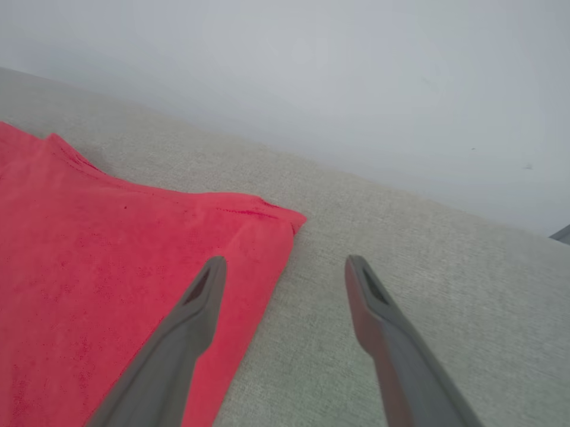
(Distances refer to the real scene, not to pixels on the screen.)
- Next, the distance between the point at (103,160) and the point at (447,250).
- 32.4 cm
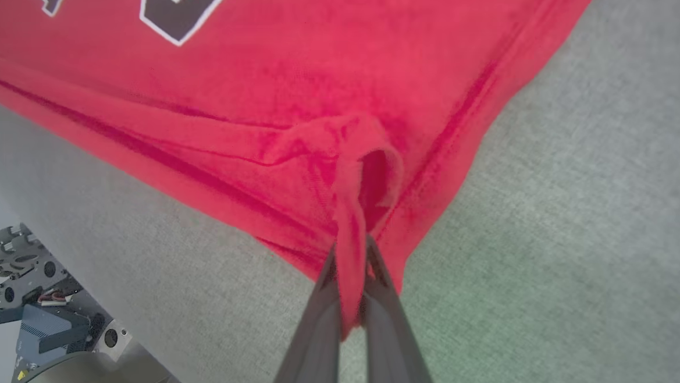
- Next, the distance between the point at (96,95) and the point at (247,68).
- 8.7 cm
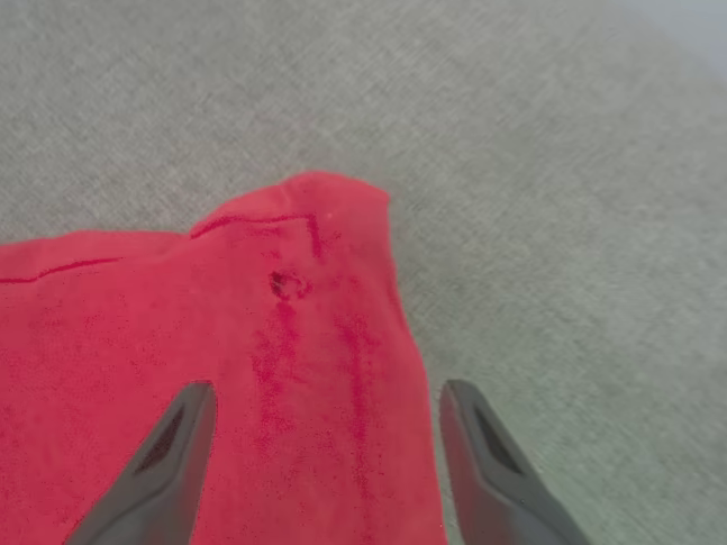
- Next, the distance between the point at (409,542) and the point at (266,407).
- 4.9 cm
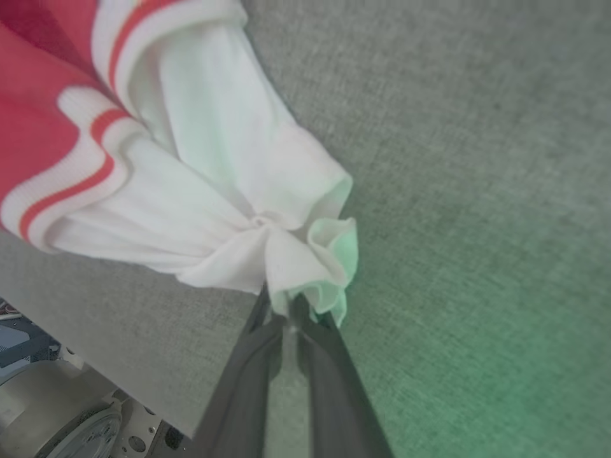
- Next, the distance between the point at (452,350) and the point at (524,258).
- 2.7 cm
